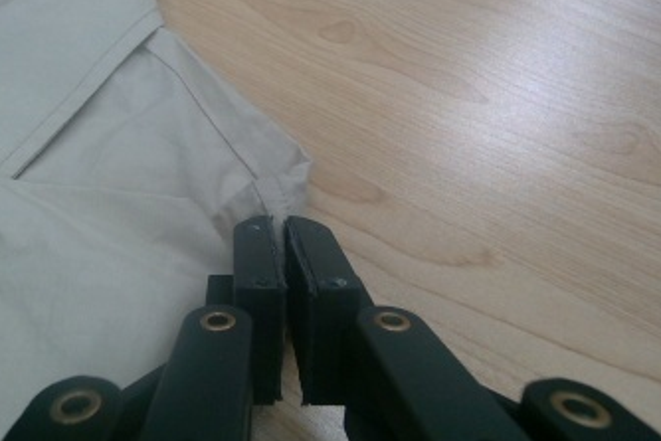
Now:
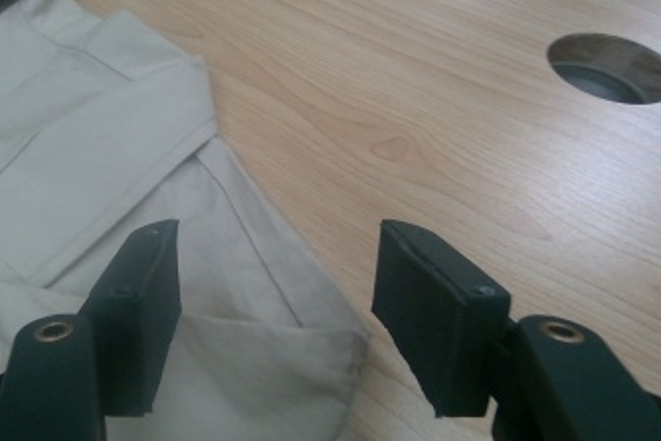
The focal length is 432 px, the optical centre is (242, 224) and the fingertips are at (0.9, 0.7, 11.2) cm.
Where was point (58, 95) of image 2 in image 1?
out of view
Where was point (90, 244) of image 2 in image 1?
[49, 137]
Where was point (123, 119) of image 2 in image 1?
[62, 12]
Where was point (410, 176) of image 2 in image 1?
[359, 56]
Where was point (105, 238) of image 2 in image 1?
[64, 131]
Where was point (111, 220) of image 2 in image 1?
[67, 113]
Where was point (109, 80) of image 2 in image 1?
out of view
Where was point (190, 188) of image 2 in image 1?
[144, 77]
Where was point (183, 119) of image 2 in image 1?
[126, 9]
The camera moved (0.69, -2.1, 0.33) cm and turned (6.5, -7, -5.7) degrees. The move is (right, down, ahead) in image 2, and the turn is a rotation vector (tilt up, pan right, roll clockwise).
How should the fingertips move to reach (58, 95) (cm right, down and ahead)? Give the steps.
Same point in image 1: out of view, so can't triangulate
Depth: about 16.5 cm
Right of the camera = (x - centre x) * depth / focal length = (58 - 242) * 16.5 / 432 = -7.0 cm
Down from the camera = (y - centre y) * depth / focal length = (95 - 224) * 16.5 / 432 = -4.9 cm
Offset = (right, down, depth) - fingertips = (-7.0, -4.9, 16.5) - (0.9, 0.7, 11.2) = (-7.9, -5.6, 5.3) cm
Between the fingers? no
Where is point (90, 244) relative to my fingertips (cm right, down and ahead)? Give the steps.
Same point in image 1: (49, 137)
Lens distortion: small
Corrected for the turn = (49, 137) rotated by (-6.5, 7, 5.7) degrees = (119, 175)
Disparity in y = 175 - 244 = -69 px
Pixels from centre = 175 - 224 = -49 px
Depth = (focal length * move down - pixels from centre * move ahead) / disparity = (432 * (-2.1) - (-49) * 0.33) / (-69) = (-907.2 - (-16.17)) / (-69) = -891.03 / (-69) = 12.9 cm
Right of the camera = (x - centre x) * depth / focal length = (90 - 242) * 12.9 / 432 = -4.5 cm
Down from the camera = (y - centre y) * depth / focal length = (244 - 224) * 12.9 / 432 = 0.6 cm
Offset = (right, down, depth) - fingertips = (-4.5, 0.6, 12.9) - (0.9, 0.7, 11.2) = (-5.4, -0.1, 1.7) cm
Between the fingers? no
